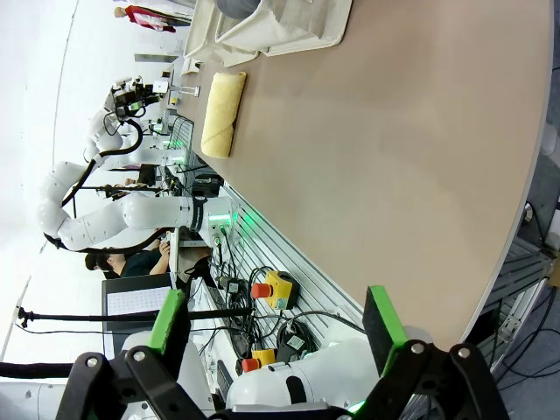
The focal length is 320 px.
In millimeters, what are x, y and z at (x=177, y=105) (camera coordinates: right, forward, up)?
(-968, 2741, 1040)

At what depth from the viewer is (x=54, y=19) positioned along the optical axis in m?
3.579

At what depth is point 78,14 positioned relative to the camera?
3795mm

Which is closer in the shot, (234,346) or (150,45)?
(234,346)

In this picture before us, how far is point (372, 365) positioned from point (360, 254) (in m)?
0.254

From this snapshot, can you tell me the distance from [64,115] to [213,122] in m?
5.179

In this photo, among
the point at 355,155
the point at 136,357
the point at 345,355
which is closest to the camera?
the point at 136,357

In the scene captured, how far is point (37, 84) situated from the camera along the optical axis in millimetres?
3827

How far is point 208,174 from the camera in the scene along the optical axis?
2.203m

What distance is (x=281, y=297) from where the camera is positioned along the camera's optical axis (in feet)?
2.421

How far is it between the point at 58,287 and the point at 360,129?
4.566 metres

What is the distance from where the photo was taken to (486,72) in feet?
0.721

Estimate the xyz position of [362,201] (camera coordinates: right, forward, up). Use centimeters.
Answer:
(9.8, 36.9, 1.7)

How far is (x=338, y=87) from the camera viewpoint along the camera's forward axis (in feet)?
1.354

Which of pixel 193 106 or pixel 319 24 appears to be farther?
pixel 193 106

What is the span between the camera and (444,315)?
0.856 feet

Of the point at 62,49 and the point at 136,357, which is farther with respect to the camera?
the point at 62,49

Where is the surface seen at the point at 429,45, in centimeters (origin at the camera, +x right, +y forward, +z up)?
(15.6, 27.3, 18.0)

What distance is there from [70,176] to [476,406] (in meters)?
1.277

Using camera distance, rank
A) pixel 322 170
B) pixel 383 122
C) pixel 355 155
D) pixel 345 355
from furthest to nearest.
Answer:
pixel 345 355, pixel 322 170, pixel 355 155, pixel 383 122

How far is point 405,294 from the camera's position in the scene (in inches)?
12.02

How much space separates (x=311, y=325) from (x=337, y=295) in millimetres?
112

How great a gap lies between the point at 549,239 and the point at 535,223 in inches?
3.01
